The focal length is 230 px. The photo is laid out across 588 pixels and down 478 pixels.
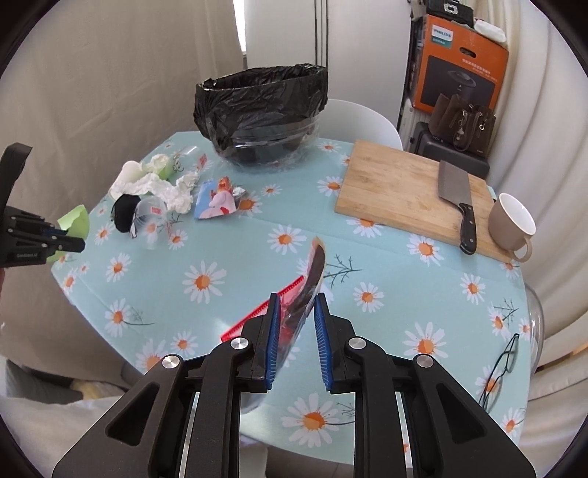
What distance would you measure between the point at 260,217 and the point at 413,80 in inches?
46.16

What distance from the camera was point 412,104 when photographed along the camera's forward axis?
0.853 m

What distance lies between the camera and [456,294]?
257 mm

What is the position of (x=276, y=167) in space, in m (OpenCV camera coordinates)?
(-0.034, -0.153, 0.431)

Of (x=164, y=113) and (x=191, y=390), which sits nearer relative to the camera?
(x=191, y=390)

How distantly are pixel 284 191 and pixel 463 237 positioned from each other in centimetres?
31.4

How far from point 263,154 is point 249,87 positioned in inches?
5.37

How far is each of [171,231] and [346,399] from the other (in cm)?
36.0

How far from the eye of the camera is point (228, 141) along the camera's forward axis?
34.8 centimetres

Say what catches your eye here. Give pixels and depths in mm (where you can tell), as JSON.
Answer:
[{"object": "beige mug", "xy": [512, 224]}, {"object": "wooden cutting board", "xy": [404, 191], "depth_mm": 365}, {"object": "red snack bag", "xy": [297, 294]}, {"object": "daisy cloth", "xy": [228, 279], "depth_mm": 292}, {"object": "white chair", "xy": [364, 117], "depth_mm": 523}, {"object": "cleaver", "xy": [457, 195], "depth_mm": 352}]

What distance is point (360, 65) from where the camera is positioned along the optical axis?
0.950m

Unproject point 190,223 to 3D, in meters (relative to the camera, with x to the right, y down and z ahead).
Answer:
(-0.175, -0.036, 0.359)

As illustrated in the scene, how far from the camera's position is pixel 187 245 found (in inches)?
13.01

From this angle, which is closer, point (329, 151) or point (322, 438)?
point (322, 438)

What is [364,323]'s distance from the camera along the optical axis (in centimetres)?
24.8

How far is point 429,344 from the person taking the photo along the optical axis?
222 millimetres

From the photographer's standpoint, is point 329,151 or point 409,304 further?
point 329,151

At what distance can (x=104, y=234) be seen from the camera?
0.359m
